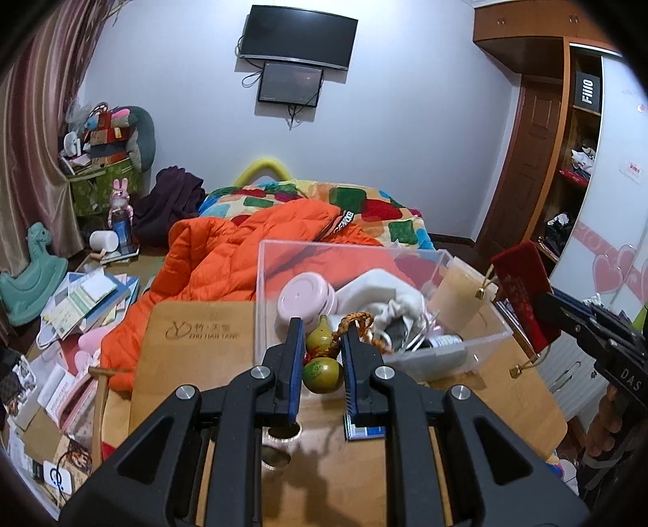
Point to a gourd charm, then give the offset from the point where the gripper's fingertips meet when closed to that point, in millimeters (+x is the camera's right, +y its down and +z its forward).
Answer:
[321, 360], offset (-1, 7, -31)

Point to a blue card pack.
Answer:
[366,431]

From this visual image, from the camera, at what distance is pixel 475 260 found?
85.52 inches

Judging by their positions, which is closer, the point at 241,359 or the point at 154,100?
the point at 241,359

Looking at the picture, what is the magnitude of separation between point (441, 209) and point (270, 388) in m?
2.44

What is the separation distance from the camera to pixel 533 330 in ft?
0.42

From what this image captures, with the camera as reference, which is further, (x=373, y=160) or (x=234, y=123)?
(x=373, y=160)

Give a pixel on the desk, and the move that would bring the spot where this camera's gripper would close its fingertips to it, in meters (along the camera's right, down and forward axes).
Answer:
[190,365], offset (-0.131, 0.066, 0.073)

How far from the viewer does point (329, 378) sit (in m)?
0.10

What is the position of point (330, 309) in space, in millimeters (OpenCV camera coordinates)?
(6, 45, 233)

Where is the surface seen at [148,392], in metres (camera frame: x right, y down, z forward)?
(-0.164, 0.121, 0.165)

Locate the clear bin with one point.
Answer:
(478, 352)

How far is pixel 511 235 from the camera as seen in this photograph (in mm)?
1826

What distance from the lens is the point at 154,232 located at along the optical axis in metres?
0.76

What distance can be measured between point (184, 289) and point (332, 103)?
1598mm

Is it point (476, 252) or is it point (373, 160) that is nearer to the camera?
point (373, 160)

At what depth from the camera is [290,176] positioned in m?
1.73

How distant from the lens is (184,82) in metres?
1.16

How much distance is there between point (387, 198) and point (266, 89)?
109.1cm

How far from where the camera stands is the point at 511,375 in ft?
0.81

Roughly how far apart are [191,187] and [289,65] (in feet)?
3.48
